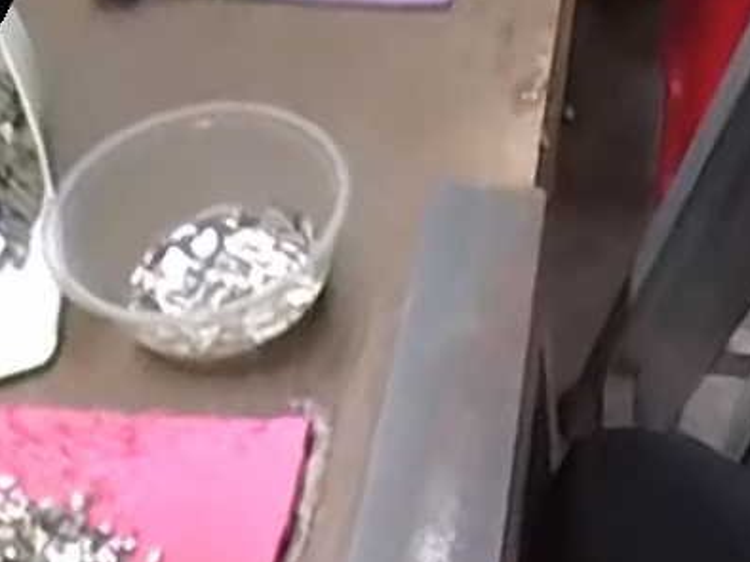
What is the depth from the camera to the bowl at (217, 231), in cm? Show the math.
Opposite edges: (43, 229), (340, 229)
Physical span parallel to the image plane ≈ 11.3 cm
Apparent span = 340 - 43 = 297 px
Focal length ≈ 1190 px
Distance = focal length * physical span / apparent span = 1190 * 11.3 / 297 = 45.3 cm
